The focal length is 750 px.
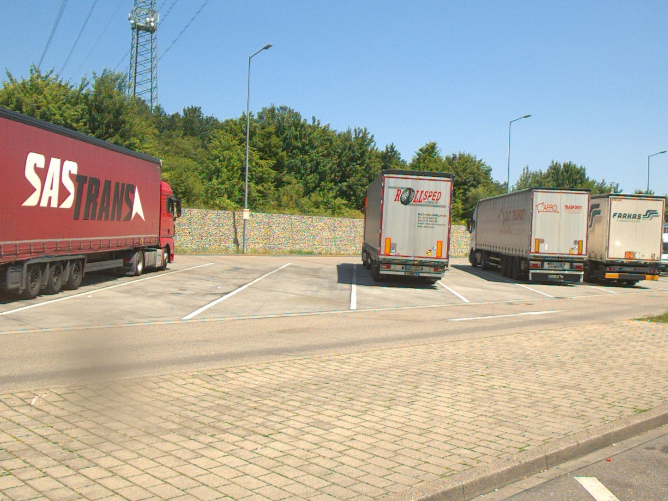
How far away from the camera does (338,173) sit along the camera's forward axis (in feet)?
193

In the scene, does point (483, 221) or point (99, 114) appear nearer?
point (483, 221)

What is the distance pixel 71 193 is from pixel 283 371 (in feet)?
43.8

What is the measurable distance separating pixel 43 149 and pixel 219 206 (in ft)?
107

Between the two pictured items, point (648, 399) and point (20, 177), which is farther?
point (20, 177)

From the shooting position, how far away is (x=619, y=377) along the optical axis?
27.7 feet

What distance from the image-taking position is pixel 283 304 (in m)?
19.4

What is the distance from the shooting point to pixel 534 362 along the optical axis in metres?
9.39

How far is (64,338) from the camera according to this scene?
1216cm

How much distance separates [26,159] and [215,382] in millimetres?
11462

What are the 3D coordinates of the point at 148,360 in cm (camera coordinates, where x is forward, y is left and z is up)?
(963, 236, -134)

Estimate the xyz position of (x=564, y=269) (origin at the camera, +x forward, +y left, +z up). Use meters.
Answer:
(31.86, -9.99, -0.81)

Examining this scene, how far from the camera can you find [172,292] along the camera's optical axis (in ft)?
69.2

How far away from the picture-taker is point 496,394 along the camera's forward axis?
7.41 meters

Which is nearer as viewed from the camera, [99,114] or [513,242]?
[513,242]

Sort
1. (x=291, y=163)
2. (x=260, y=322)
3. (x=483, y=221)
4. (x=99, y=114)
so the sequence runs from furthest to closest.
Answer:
(x=291, y=163) > (x=99, y=114) > (x=483, y=221) > (x=260, y=322)

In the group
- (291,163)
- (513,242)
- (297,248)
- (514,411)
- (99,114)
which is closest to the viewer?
(514,411)

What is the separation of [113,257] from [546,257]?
17.8 metres

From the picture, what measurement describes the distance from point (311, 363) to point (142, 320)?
7439 mm

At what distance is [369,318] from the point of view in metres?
16.2

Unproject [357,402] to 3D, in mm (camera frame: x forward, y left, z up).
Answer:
(6787, -209, -1317)

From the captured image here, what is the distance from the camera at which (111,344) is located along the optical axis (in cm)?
1140

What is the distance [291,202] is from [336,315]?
125 feet
